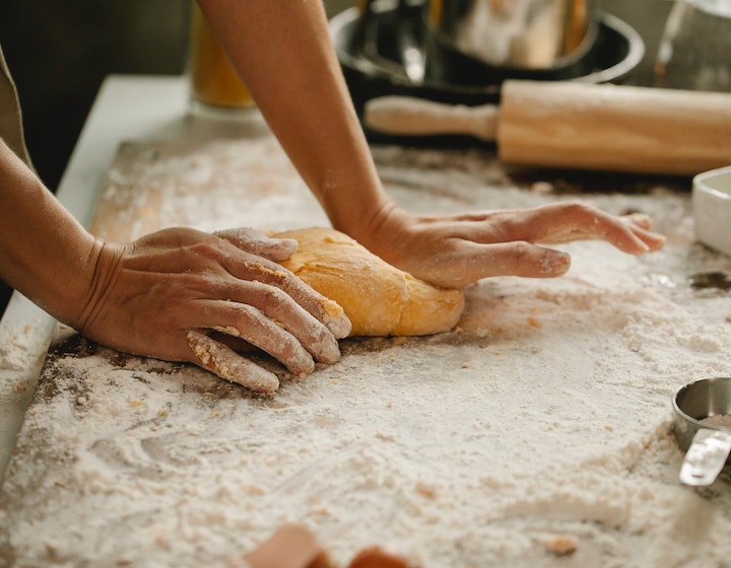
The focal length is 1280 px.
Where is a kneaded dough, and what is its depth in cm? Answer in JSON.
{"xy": [372, 287], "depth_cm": 77.6}
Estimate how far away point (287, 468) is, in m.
0.670
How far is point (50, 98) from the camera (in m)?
1.336
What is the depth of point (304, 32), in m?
0.838
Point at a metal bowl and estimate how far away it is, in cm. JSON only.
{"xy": [452, 68], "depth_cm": 109.0}
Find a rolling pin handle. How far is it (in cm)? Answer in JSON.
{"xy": [429, 118], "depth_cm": 103.3}
